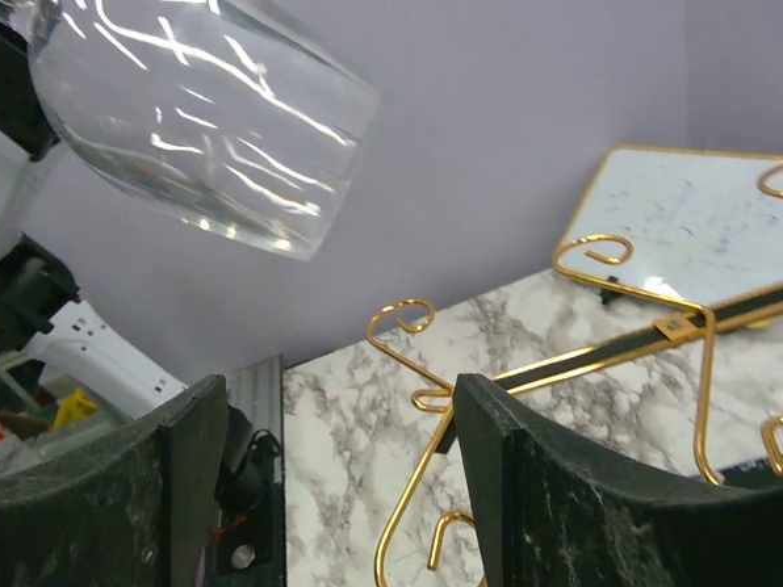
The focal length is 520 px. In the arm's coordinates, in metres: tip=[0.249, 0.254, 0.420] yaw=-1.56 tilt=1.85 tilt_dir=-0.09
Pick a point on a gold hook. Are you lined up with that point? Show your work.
Gold hook: pixel (675, 325)
Where the gripper would land if lowered vertically: below the image
Error right in the image ≈ 0.153 m
Error up in the image ≈ 0.118 m
Image right, in the arm's axes = (cos(yaw), sin(yaw)) = (cos(-1.56), sin(-1.56)) = (0.011, -1.000)
Image up, in the arm's axes = (-sin(yaw), cos(yaw)) = (1.000, 0.011)
Move = error right · image right + error up · image up = 0.153 · (0.011, -1.000) + 0.118 · (1.000, 0.011) = (0.120, -0.152) m
Target = tip + move = (0.249, 0.254) + (0.120, -0.152) = (0.369, 0.102) m
Distance to move = √(0.120² + (-0.152)²) = 0.194 m
Lined up (within 0.02 m)? 0.194 ≥ 0.02, so no
